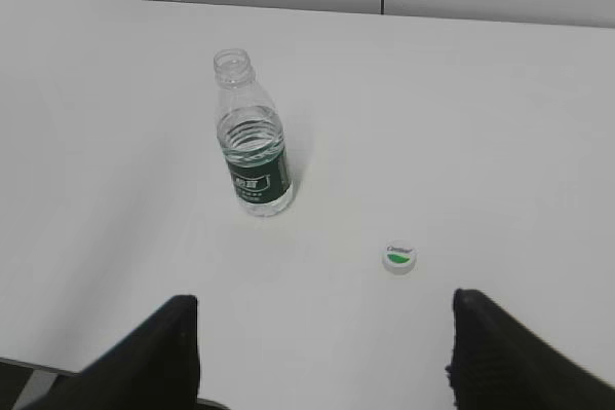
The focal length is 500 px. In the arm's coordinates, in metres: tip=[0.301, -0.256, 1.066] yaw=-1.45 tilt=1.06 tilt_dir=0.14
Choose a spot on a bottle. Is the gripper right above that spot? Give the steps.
Bottle: pixel (250, 127)
Where the gripper would land: below the picture
Offset right in the picture ≈ -0.068 m
Offset up in the picture ≈ 0.285 m
Picture right, in the arm's axes = (cos(yaw), sin(yaw)) = (cos(-1.45), sin(-1.45)) = (0.121, -0.993)
Picture up, in the arm's axes = (-sin(yaw), cos(yaw)) = (0.993, 0.121)
Move = offset right × picture right + offset up × picture up = -0.068 × (0.121, -0.993) + 0.285 × (0.993, 0.121) = (0.275, 0.102) m
Target = tip + move = (0.301, -0.256) + (0.275, 0.102) = (0.576, -0.154) m
Distance to move = √(0.275² + 0.102²) = 0.293 m
Lined up (within 0.02 m)? 0.293 ≥ 0.02, so no
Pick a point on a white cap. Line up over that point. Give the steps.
White cap: pixel (400, 256)
Where the gripper would land: below the picture
Offset right in the picture ≈ 0.067 m
Offset up in the picture ≈ 0.208 m
Picture right, in the arm's axes = (cos(yaw), sin(yaw)) = (cos(-1.45), sin(-1.45)) = (0.121, -0.993)
Picture up, in the arm's axes = (-sin(yaw), cos(yaw)) = (0.993, 0.121)
Move = offset right × picture right + offset up × picture up = 0.067 × (0.121, -0.993) + 0.208 × (0.993, 0.121) = (0.215, -0.041) m
Target = tip + move = (0.301, -0.256) + (0.215, -0.041) = (0.516, -0.297) m
Distance to move = √(0.215² + (-0.041)²) = 0.219 m
Lined up to begin with (within 0.02 m)? 0.219 ≥ 0.02, so no
